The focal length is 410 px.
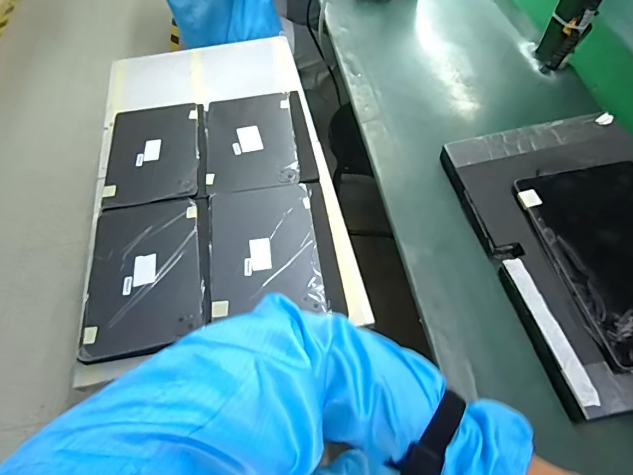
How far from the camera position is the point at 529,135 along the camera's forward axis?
0.612 m

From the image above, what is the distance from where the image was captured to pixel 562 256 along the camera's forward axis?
488 millimetres

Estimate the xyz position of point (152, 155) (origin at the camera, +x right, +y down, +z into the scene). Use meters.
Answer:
(-0.310, -0.154, 0.783)

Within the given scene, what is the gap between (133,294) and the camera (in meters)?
0.617

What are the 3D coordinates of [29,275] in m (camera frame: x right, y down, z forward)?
(-0.932, 0.125, 1.348)

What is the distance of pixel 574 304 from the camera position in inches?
18.00

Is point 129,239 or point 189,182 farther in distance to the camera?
point 189,182

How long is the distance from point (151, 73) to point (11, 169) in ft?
3.437

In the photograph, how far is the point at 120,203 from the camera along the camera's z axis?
72.1 centimetres

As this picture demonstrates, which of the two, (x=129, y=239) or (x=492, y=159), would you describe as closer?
(x=492, y=159)

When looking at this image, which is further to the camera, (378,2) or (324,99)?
(324,99)

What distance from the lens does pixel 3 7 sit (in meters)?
2.169

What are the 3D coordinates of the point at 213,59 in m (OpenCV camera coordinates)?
(-0.250, -0.431, 1.006)

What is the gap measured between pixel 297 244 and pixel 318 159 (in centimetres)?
22.1

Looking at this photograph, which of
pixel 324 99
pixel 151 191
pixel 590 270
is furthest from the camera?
pixel 324 99

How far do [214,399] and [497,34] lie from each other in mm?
801

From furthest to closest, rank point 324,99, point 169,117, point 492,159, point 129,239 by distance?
point 324,99, point 169,117, point 129,239, point 492,159

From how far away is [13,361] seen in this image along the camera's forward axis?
123.6 centimetres

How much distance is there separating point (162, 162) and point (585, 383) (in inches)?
28.52

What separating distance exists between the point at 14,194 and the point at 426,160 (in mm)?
1496

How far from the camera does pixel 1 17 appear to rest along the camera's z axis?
2.142 m

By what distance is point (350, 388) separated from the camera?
35.1 cm

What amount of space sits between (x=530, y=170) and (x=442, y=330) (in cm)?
25.6
